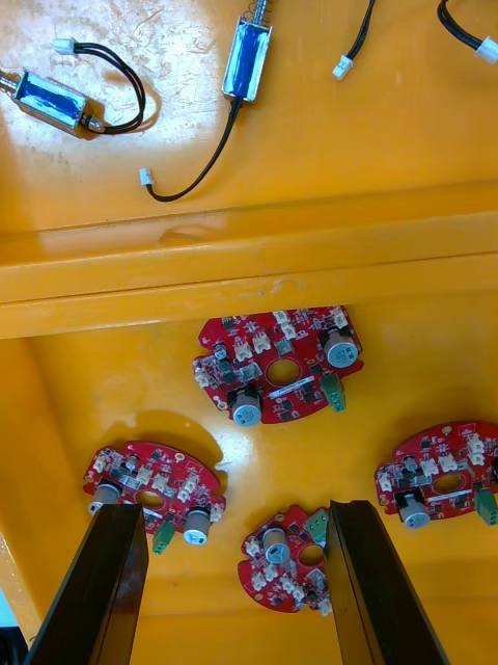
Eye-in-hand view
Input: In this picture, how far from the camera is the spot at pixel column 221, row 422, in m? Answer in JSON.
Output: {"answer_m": 0.256}
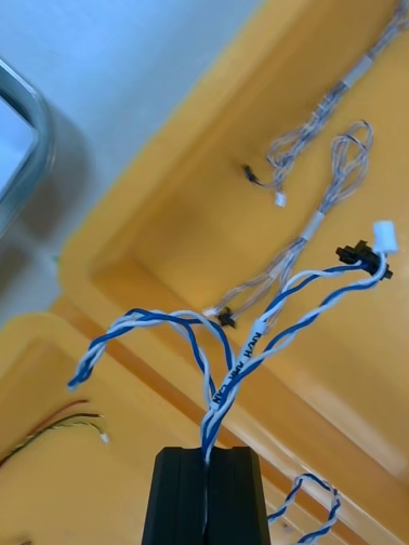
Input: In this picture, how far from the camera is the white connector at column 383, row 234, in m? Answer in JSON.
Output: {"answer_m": 0.265}
